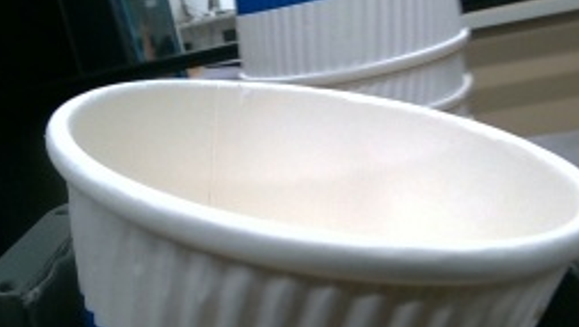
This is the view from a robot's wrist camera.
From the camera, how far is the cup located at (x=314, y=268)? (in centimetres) Around 4.4 cm.
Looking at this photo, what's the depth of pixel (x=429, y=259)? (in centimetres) I'd estimate 4.5 cm.
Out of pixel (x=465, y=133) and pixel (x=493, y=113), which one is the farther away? That's pixel (x=493, y=113).
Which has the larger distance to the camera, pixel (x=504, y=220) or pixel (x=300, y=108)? Pixel (x=300, y=108) is the farther one.
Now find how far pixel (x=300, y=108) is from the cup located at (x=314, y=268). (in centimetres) About 7.1 cm, straight-line.
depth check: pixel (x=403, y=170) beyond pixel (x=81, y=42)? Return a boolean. False
